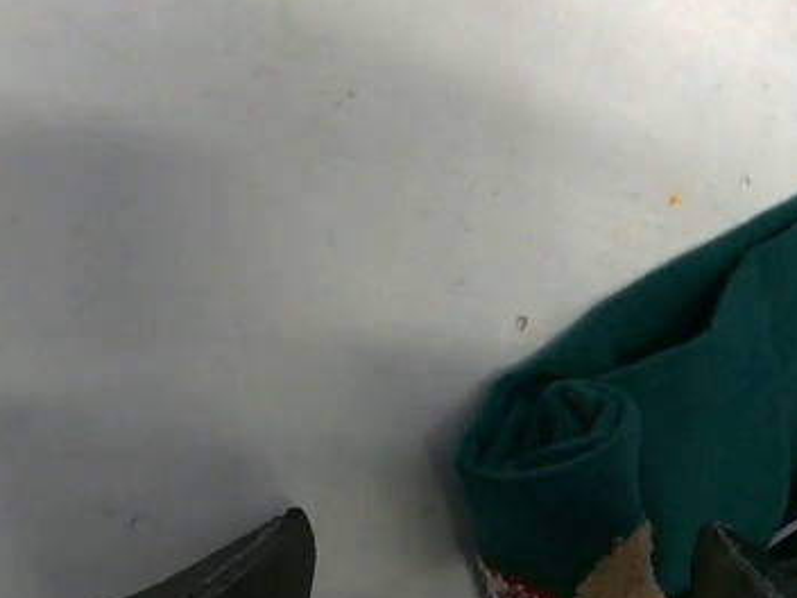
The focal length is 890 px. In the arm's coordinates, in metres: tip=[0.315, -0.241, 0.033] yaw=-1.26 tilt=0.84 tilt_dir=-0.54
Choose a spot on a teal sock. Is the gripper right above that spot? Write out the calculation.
Teal sock: pixel (746, 377)
Where the gripper would land: (466, 519)
Gap right in the picture ≈ 0.079 m
Gap up in the picture ≈ 0.010 m
Picture right, in the arm's axes = (cos(yaw), sin(yaw)) = (cos(-1.26), sin(-1.26)) = (0.306, -0.952)
Picture up, in the arm's axes = (-sin(yaw), cos(yaw)) = (0.952, 0.306)
Move = gap right × picture right + gap up × picture up = 0.079 × (0.306, -0.952) + 0.010 × (0.952, 0.306) = (0.034, -0.072) m
New position = tip + move = (0.315, -0.241) + (0.034, -0.072) = (0.349, -0.313) m
Distance to move = √(0.034² + (-0.072)²) = 0.080 m
Lined up (within 0.02 m)? 0.080 ≥ 0.02, so no
